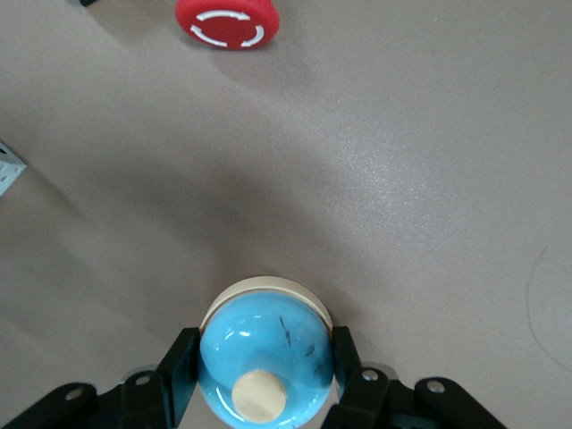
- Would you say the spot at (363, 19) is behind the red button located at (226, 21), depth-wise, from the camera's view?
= yes
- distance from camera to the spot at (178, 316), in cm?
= 16.4
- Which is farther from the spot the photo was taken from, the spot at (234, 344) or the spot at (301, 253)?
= spot at (301, 253)
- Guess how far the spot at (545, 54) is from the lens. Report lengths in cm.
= 14.9
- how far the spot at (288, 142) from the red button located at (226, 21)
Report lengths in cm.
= 5.3
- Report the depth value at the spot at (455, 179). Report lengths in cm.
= 15.6
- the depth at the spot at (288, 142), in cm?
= 15.4
